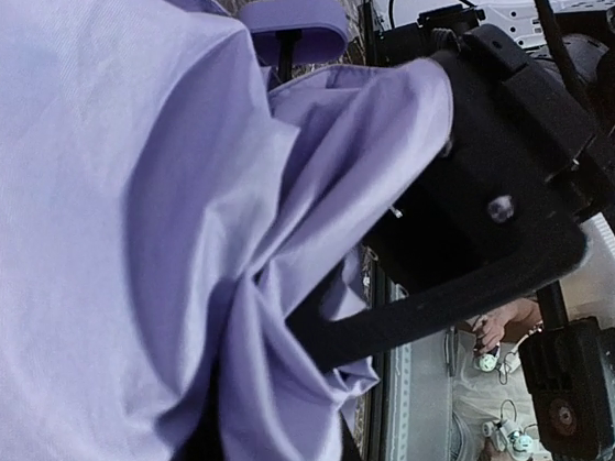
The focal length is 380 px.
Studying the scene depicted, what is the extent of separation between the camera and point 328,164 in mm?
77

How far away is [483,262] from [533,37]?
386 millimetres

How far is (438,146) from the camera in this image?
0.082 metres

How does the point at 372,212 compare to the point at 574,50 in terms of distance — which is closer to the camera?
the point at 372,212

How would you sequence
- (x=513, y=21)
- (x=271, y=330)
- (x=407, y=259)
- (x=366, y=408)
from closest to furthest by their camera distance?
(x=271, y=330) → (x=407, y=259) → (x=366, y=408) → (x=513, y=21)

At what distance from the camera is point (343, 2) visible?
1.211ft

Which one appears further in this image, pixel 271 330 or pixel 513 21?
pixel 513 21

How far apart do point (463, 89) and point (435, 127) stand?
0.017 meters

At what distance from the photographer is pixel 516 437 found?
2.482 feet

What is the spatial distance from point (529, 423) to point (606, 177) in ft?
3.239

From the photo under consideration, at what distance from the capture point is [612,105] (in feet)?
0.388

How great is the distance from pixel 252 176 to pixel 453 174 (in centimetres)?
4.7

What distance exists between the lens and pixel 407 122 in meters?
0.079

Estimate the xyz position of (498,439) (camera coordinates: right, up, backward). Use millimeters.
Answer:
(481, -526, -766)

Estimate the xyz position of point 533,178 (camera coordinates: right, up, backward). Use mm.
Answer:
(54, 12, -79)

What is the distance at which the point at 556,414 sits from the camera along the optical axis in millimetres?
110

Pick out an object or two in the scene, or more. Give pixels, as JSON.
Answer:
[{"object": "handle", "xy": [290, 26]}]

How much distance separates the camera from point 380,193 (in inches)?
2.97
